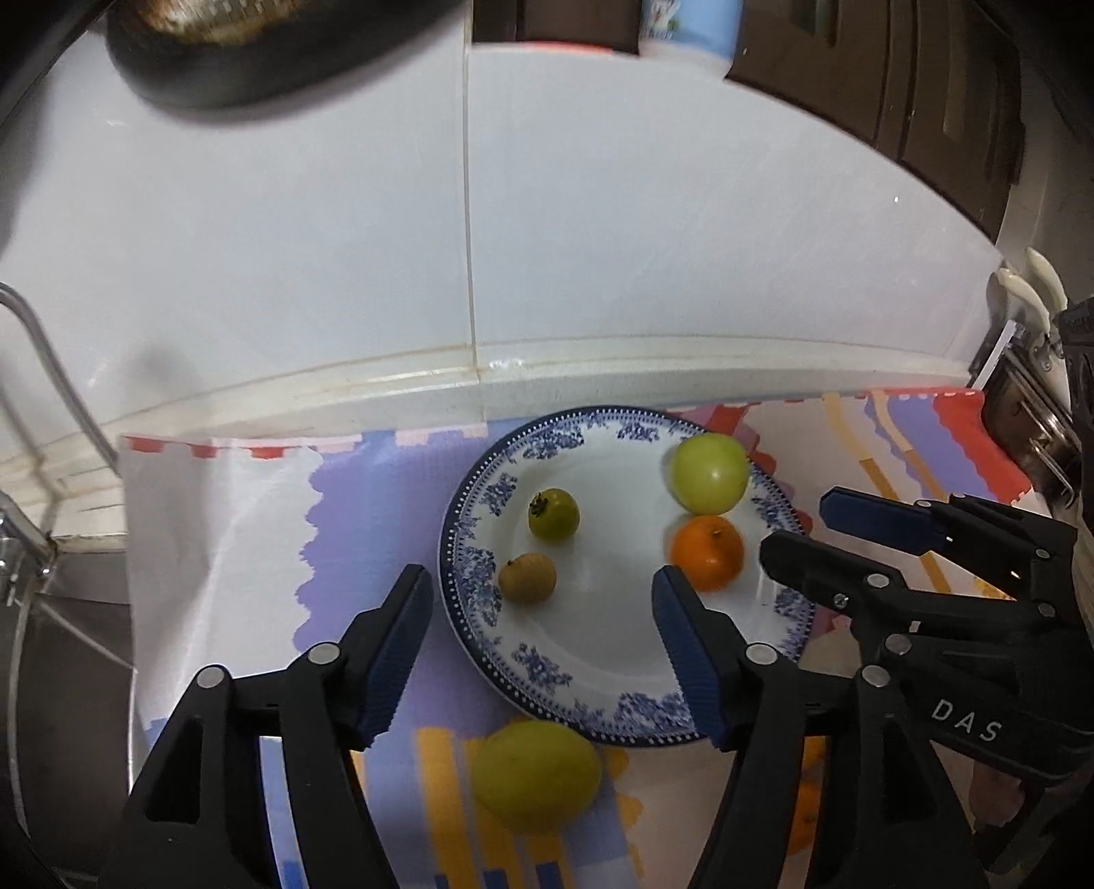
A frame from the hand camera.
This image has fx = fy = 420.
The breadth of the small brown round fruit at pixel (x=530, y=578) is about 3 cm.
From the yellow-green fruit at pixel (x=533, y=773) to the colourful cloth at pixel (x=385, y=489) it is 19 cm.
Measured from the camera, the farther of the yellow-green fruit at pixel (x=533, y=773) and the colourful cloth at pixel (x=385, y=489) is the colourful cloth.
